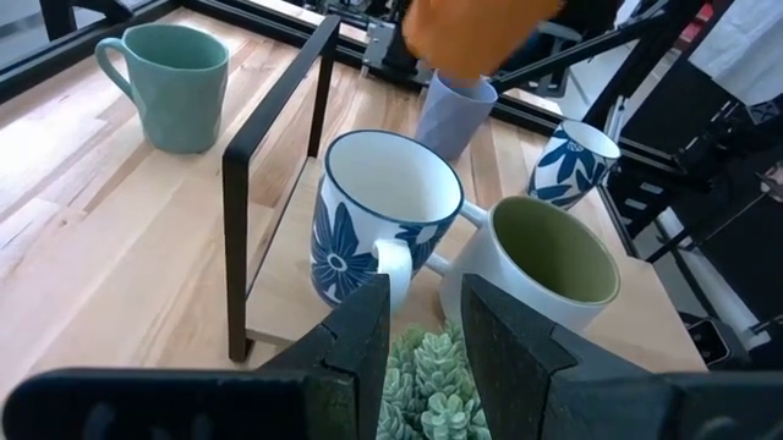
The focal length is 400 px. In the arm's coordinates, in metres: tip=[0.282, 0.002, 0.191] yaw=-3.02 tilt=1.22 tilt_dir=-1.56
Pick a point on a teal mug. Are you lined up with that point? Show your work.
Teal mug: at (173, 86)
Going straight down, the gripper lands: below the picture
Gap right in the picture ≈ -0.183 m
Gap up in the picture ≈ 0.268 m
Picture right, in the arm's axes = (cos(yaw), sin(yaw)) = (cos(-3.02), sin(-3.02)) = (-0.993, -0.121)
Picture up, in the arm's axes = (-sin(yaw), cos(yaw)) = (0.121, -0.993)
Move = gap right × picture right + gap up × picture up = -0.183 × (-0.993, -0.121) + 0.268 × (0.121, -0.993) = (0.214, -0.244) m
Goal = tip + move = (0.282, 0.002) + (0.214, -0.244) = (0.496, -0.242) m
Distance to move = √(0.214² + (-0.244)²) = 0.325 m
Lined up (within 0.02 m)? 0.325 ≥ 0.02, so no
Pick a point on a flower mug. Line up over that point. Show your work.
Flower mug: at (389, 187)
Going straight down, the gripper lands: below the picture
Gap right in the picture ≈ 0.004 m
Gap up in the picture ≈ 0.131 m
Picture right, in the arm's axes = (cos(yaw), sin(yaw)) = (cos(-3.02), sin(-3.02)) = (-0.993, -0.121)
Picture up, in the arm's axes = (-sin(yaw), cos(yaw)) = (0.121, -0.993)
Move = gap right × picture right + gap up × picture up = 0.004 × (-0.993, -0.121) + 0.131 × (0.121, -0.993) = (0.012, -0.131) m
Goal = tip + move = (0.282, 0.002) + (0.012, -0.131) = (0.294, -0.129) m
Distance to move = √(0.012² + (-0.131)²) = 0.132 m
Lined up before moving (within 0.02 m)? 0.132 ≥ 0.02, so no
